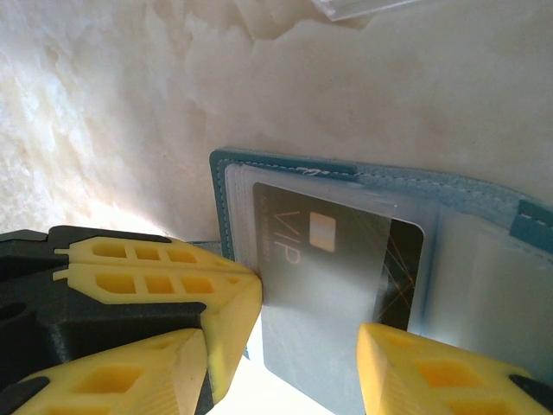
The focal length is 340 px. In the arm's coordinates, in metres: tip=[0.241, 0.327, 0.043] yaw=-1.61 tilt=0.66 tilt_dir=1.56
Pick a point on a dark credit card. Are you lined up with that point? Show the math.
Dark credit card: at (339, 264)
Spot straight below the gripper: (324, 292)
Error right in the picture ~ 0.004 m
Error up in the picture ~ 0.012 m
Picture right, in the arm's axes = (cos(yaw), sin(yaw)) = (cos(-1.61), sin(-1.61)) = (-0.039, -0.999)
Picture up, in the arm's axes = (-sin(yaw), cos(yaw)) = (0.999, -0.039)
Move = error right * picture right + error up * picture up = 0.004 * (-0.039, -0.999) + 0.012 * (0.999, -0.039) = (0.012, -0.004) m
Target = tip + move = (0.241, 0.327) + (0.012, -0.004) = (0.253, 0.323) m
Length of the move = sqrt(0.012**2 + (-0.004)**2) = 0.013 m
Lined up (within 0.02 m)? 0.013 < 0.02, so yes
